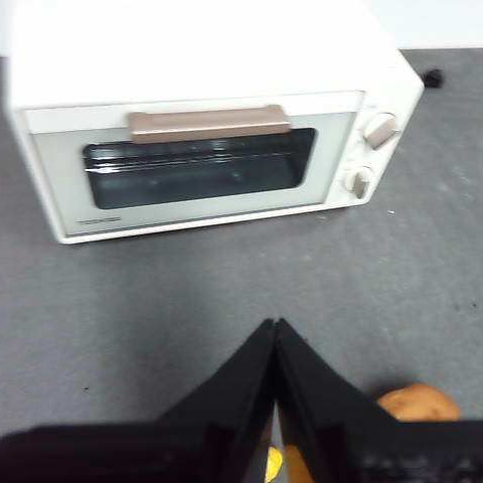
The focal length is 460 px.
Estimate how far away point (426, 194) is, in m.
0.65
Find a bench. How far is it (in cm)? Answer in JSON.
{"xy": [468, 253], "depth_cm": 59.5}
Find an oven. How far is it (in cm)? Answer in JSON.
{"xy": [205, 121], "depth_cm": 37.6}
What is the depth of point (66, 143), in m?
0.38
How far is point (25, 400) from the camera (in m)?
0.41
